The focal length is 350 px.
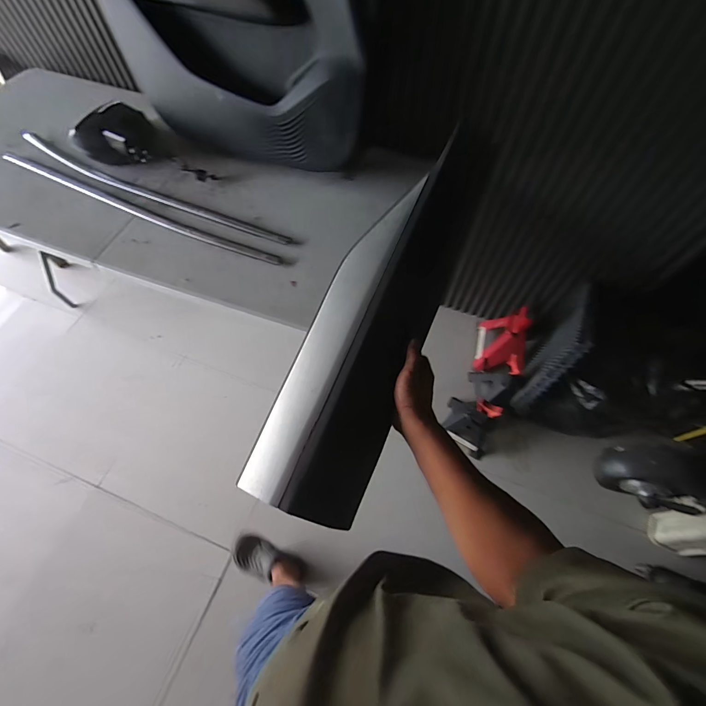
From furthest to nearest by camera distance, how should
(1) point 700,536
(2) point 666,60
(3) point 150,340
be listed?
(3) point 150,340 > (1) point 700,536 > (2) point 666,60

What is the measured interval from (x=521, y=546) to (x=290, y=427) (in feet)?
1.009

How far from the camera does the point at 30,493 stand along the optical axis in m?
1.513

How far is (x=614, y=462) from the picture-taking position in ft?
3.540

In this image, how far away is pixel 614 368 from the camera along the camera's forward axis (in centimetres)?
111.5

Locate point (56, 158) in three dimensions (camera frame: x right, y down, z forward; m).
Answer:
(-0.986, -0.646, 1.167)

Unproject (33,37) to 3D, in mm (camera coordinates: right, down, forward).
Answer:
(-1248, -1234, 1373)

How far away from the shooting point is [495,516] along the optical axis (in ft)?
1.332

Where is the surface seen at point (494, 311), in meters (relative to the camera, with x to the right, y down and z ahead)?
(0.670, -0.195, 1.661)

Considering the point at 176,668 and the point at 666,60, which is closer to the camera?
the point at 666,60

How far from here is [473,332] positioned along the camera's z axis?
5.357 feet

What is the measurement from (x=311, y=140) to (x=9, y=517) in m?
1.853

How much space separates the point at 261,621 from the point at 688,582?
127.6 cm

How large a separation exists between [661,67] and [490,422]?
1.232m

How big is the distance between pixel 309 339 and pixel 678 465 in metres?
1.273

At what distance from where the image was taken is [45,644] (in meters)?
1.240

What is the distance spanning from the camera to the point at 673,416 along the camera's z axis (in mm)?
1083

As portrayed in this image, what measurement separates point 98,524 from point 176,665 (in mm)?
723

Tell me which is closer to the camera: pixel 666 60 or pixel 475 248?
pixel 666 60

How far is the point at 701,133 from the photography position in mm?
904

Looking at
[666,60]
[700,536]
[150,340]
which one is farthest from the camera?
[150,340]

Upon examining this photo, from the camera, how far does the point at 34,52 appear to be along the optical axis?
1.422 m

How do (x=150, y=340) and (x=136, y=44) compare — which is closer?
(x=136, y=44)
